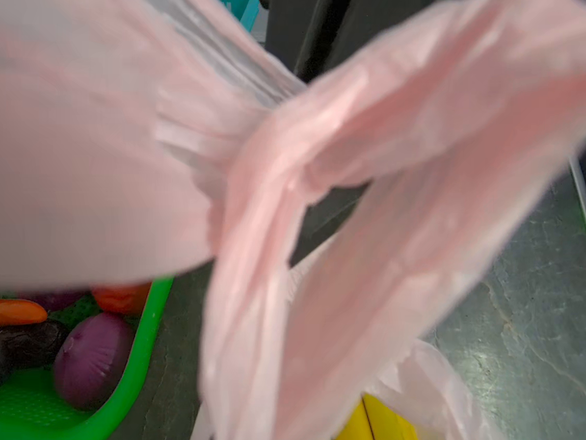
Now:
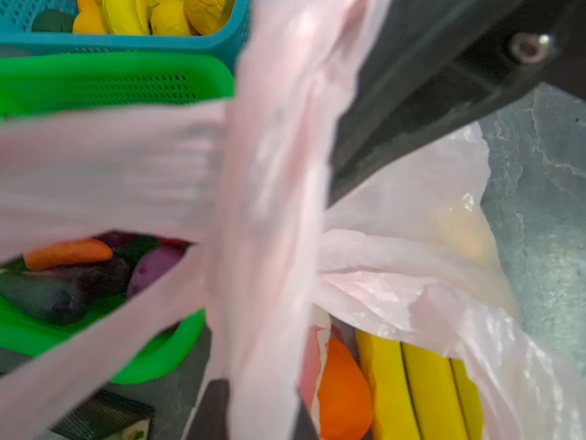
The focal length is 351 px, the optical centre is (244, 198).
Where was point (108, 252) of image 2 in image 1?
[42, 315]
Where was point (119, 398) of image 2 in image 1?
out of view
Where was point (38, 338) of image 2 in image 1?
out of view
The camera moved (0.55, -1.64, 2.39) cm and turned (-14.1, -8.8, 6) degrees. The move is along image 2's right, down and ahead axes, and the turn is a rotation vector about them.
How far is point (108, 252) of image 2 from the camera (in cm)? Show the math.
Match in image 1: (42, 315)
Lens distortion: small, but non-square pixels can throw off triangulation
Depth by eye ≈ 32.4 cm
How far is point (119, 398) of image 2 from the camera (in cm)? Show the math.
Match in image 1: out of view, so can't triangulate
Depth by eye ≈ 34.9 cm
